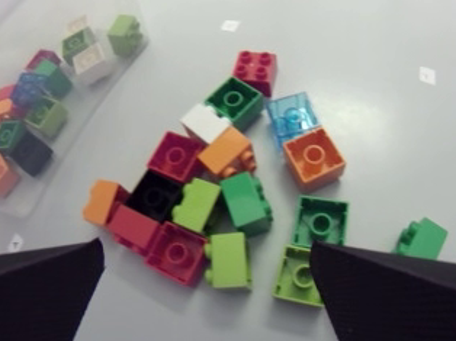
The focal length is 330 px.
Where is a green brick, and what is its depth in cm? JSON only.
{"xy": [227, 274], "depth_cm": 17.6}
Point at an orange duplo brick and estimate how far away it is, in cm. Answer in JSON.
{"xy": [314, 158], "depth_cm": 21.3}
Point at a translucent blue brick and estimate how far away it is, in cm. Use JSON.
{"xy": [292, 113], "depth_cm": 22.3}
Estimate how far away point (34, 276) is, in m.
0.062
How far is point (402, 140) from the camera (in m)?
0.215
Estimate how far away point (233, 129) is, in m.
0.217
